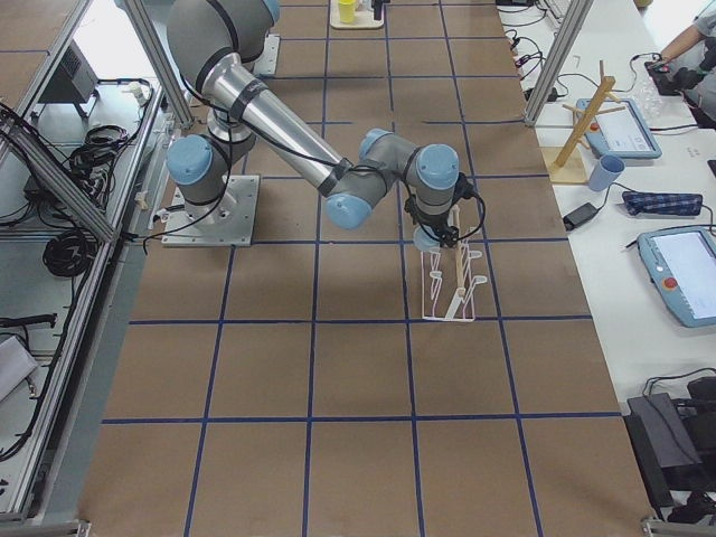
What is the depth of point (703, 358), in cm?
108.4
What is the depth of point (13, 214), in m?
2.041
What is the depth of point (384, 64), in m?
1.571
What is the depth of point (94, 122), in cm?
233.3
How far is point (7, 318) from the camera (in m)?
1.771
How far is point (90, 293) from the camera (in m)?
1.835
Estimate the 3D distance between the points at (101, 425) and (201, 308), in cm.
33.7
